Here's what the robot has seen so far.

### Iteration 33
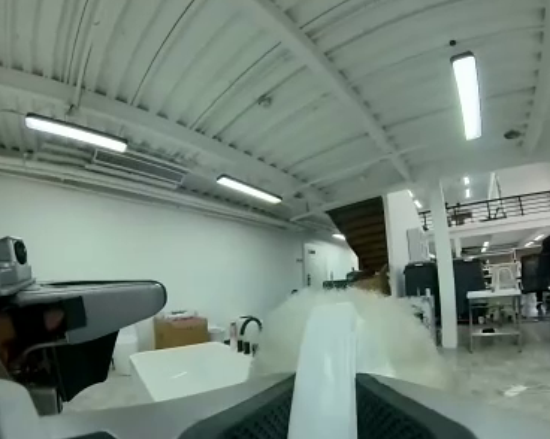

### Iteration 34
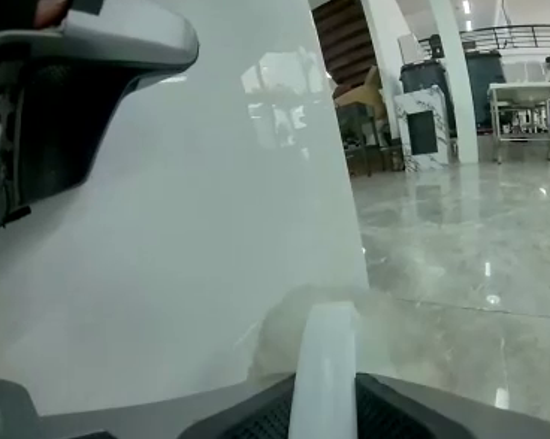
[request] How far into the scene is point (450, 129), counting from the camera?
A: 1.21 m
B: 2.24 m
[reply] B: 2.24 m
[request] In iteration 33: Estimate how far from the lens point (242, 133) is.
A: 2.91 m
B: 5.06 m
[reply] A: 2.91 m
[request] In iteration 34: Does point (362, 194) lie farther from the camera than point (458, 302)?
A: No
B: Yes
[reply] B: Yes
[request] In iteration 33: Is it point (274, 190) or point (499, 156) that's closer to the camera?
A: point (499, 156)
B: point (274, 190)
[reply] A: point (499, 156)
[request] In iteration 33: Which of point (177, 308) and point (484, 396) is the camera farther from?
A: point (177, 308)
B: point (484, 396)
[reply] A: point (177, 308)
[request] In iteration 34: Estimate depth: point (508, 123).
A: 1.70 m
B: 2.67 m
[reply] A: 1.70 m
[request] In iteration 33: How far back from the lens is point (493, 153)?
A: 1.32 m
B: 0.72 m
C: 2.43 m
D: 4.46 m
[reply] C: 2.43 m
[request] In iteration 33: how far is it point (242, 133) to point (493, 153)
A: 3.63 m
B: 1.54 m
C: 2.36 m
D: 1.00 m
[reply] A: 3.63 m
